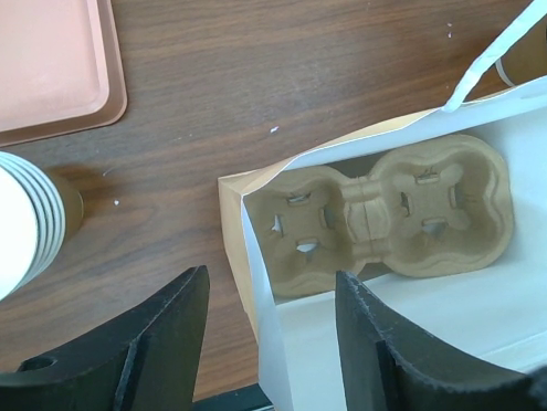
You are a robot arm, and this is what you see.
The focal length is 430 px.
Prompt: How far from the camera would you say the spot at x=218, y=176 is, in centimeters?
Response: 38.6 centimeters

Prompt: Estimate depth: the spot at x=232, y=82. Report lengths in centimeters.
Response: 38.0 centimeters

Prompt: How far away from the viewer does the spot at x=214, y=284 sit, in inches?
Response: 15.5 inches

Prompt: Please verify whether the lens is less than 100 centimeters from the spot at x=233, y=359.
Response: yep

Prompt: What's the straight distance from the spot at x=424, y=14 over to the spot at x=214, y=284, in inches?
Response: 12.6 inches

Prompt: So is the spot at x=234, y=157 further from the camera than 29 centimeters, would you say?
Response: yep

